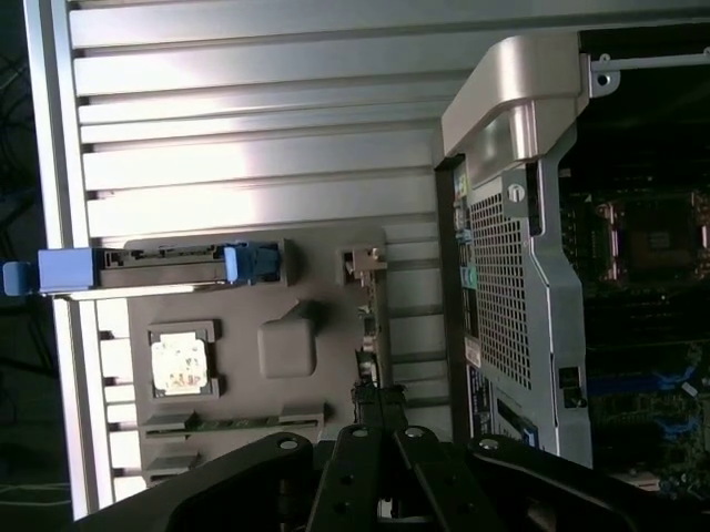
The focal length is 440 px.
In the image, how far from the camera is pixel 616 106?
1.024 ft

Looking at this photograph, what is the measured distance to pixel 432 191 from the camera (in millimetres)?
370

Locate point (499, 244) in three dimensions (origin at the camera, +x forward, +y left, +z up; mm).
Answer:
(264, -88, 16)

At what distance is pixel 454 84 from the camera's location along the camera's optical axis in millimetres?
365

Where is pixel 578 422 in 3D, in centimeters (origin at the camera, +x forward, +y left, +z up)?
(20.7, -10.7, -7.2)

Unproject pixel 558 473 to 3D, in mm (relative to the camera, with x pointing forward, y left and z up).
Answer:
(90, -43, -42)

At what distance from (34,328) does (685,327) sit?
1.412 m

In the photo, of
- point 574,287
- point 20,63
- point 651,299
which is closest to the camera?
point 574,287

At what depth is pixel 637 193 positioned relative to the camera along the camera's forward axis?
0.355 meters

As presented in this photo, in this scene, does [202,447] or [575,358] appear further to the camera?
[202,447]

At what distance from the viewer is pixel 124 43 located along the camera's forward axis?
363 mm

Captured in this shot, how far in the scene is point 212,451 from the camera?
14.42 inches

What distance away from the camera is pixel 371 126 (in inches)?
14.43

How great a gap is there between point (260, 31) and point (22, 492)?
144.8 cm

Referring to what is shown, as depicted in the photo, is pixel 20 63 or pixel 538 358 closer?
pixel 538 358

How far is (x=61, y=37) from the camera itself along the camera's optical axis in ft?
1.188

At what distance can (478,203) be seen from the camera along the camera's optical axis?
11.72 inches

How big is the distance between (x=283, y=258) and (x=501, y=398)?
0.201m

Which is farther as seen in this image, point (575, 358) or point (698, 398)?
point (698, 398)

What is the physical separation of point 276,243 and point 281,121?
11.2 centimetres

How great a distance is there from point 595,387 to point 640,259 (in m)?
0.112

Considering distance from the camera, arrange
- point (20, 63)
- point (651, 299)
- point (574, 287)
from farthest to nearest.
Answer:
point (20, 63) > point (651, 299) > point (574, 287)

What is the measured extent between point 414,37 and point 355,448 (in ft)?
1.170
